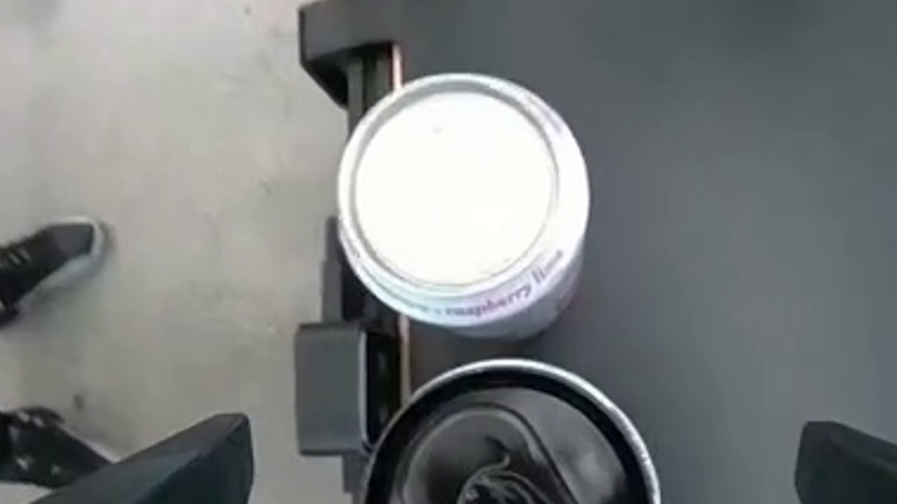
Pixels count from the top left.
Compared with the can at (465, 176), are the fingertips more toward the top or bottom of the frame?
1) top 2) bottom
2
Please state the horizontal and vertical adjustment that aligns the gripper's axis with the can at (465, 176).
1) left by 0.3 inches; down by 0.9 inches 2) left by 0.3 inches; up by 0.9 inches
2
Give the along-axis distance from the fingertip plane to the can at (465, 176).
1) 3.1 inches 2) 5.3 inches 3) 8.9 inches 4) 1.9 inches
1
